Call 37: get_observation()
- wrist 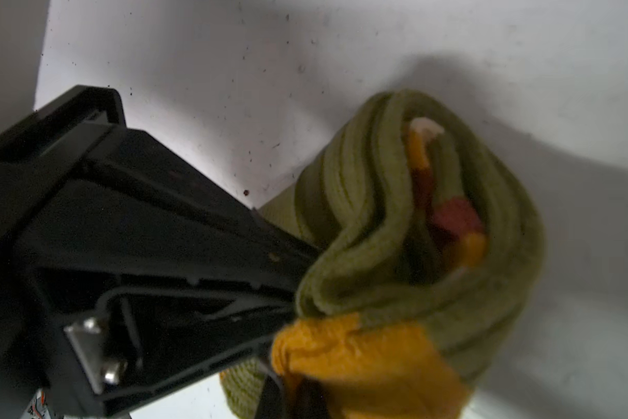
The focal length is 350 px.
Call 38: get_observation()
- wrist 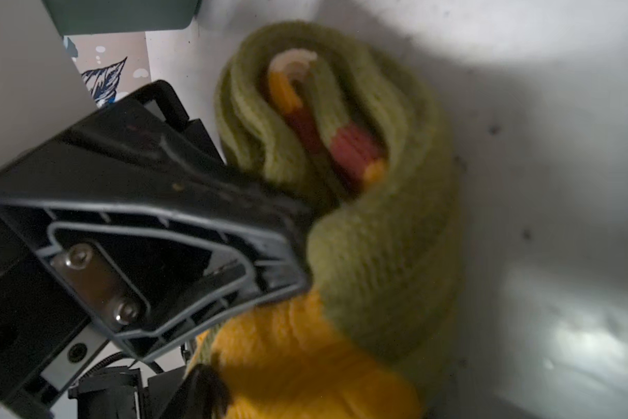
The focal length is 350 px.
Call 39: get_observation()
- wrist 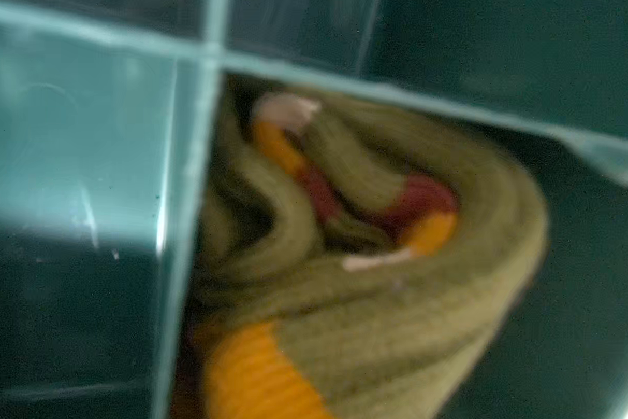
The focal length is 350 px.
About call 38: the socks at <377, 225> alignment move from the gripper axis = right 1 inch, up 2 inches
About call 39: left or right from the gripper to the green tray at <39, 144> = left
